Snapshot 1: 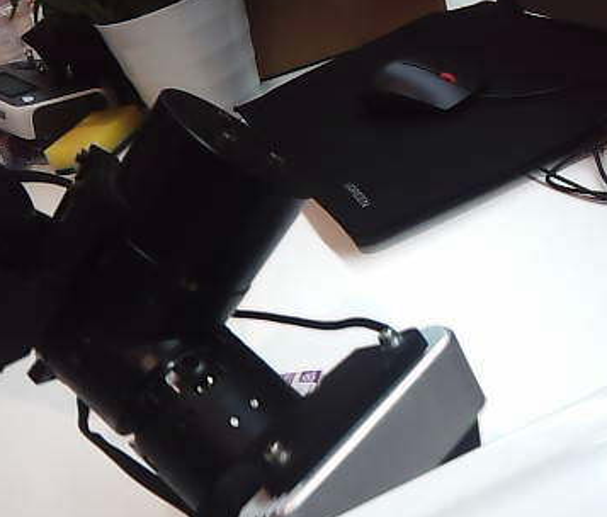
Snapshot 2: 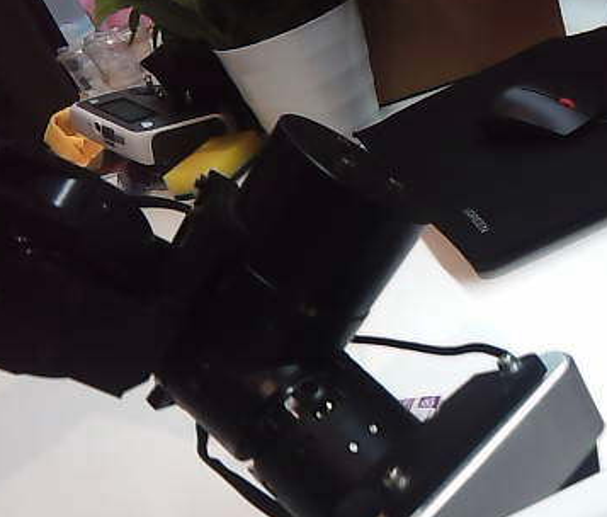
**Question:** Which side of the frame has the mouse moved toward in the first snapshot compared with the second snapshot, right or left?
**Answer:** Left.

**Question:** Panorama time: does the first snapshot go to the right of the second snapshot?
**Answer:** Yes.

